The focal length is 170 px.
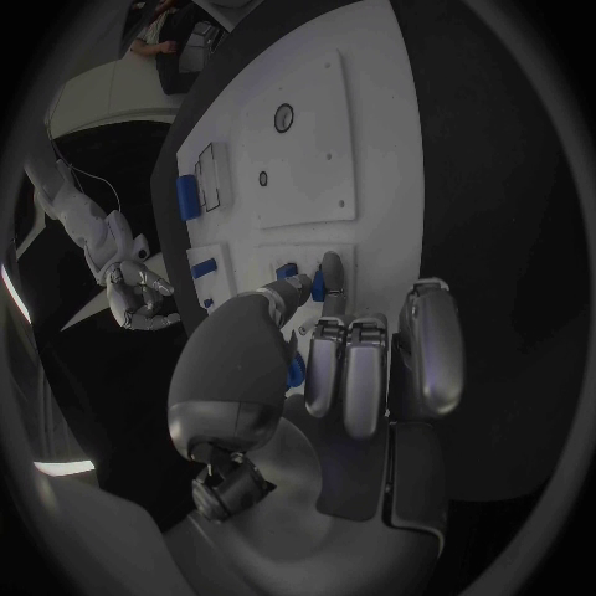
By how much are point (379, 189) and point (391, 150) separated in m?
0.03

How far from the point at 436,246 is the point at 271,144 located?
0.16m

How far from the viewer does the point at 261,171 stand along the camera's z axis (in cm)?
14.8

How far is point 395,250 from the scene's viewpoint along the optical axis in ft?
0.38

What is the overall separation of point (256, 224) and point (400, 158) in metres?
0.15

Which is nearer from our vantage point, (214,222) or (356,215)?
(356,215)

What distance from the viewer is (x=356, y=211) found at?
122 millimetres

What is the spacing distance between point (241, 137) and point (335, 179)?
130mm

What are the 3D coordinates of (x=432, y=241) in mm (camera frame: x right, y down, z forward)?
(96, -34, 98)

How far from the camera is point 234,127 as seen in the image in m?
0.16

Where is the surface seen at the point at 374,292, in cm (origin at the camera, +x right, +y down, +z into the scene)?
(6.3, -0.5, 13.6)

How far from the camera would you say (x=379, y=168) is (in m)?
0.10

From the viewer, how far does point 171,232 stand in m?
0.39

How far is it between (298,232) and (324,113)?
0.291ft

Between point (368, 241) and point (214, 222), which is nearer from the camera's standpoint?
point (368, 241)

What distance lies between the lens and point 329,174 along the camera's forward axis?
11.5cm

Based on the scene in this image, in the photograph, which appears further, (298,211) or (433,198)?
(298,211)

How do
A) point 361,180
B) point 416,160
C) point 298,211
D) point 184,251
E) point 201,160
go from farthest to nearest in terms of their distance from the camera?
1. point 184,251
2. point 201,160
3. point 298,211
4. point 361,180
5. point 416,160

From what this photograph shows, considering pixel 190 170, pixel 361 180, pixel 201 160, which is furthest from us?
pixel 190 170

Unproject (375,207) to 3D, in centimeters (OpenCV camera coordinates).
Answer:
(5.6, -5.5, 11.3)

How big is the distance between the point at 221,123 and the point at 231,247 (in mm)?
143

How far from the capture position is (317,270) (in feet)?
0.50

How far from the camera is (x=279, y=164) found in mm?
135
